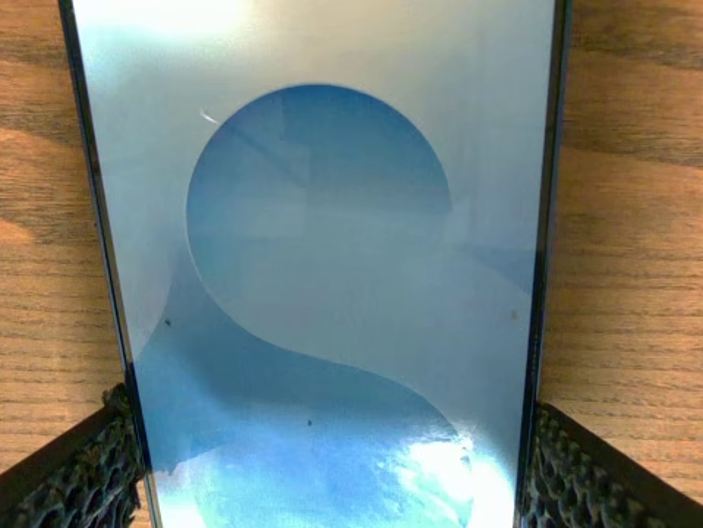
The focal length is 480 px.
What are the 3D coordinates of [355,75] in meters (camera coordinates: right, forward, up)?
(0.000, 0.073, 0.029)

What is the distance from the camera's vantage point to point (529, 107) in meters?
0.075

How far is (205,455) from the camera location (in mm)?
90

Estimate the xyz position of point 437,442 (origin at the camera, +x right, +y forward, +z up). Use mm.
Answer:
(16, 89, -33)

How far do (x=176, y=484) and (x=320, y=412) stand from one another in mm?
33

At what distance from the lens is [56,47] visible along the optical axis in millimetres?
79

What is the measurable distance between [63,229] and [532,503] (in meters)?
0.102

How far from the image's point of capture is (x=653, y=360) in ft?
0.306

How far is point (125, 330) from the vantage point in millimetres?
84

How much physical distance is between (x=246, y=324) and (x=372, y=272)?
0.024 meters

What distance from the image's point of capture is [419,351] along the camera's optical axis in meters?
0.085

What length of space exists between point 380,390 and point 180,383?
37 mm

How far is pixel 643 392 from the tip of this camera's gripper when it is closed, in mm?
62

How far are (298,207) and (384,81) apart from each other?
0.024 m

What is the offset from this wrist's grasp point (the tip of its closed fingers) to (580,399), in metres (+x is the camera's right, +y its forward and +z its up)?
(0.050, 0.001, 0.007)

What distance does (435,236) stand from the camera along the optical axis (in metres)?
0.080

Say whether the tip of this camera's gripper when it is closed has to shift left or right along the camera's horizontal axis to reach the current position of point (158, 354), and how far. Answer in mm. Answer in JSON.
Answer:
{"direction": "left", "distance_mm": 31}

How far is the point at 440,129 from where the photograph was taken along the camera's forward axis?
7.6 centimetres

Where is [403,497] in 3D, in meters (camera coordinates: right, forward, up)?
(0.010, 0.092, -0.045)

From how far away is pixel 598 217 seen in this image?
0.281 feet
